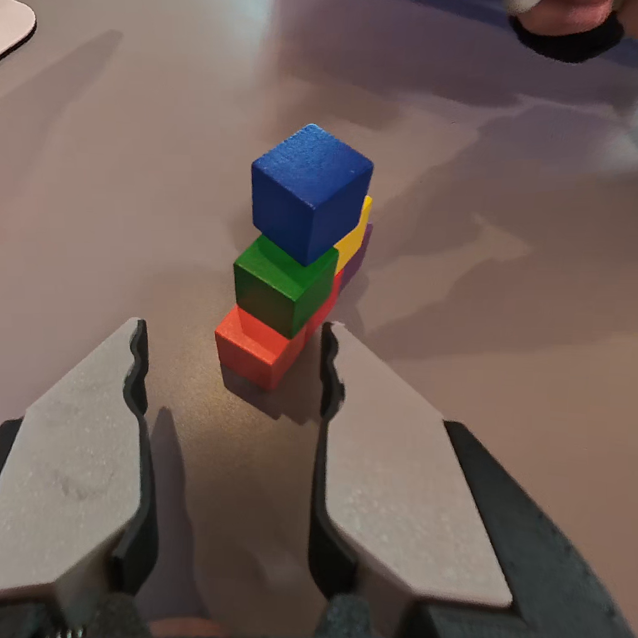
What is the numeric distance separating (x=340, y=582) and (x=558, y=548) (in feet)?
0.11

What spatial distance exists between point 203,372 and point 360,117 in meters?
0.17

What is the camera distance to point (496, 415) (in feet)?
0.60

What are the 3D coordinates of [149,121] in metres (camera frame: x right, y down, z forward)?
(-0.099, -0.111, 0.254)

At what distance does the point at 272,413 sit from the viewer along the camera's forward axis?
0.17 meters

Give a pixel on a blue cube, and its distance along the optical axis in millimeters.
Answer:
[308, 194], 124 millimeters

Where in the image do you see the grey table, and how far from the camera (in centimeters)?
[48, 234], 20.5 centimeters

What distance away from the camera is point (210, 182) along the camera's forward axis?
9.17 inches

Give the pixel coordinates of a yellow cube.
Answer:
(355, 234)

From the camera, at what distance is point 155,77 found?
275 mm

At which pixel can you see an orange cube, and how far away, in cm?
(251, 350), 15.6 cm

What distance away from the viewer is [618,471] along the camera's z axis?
0.18 meters

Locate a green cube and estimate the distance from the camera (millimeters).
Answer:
[279,286], 140 millimeters

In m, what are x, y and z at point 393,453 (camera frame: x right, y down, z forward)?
(0.013, 0.026, 0.086)

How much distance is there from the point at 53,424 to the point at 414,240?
0.18 metres

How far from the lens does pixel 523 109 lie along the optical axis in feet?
0.92

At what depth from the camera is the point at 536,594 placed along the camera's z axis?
6.5 centimetres

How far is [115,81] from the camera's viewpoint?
271mm
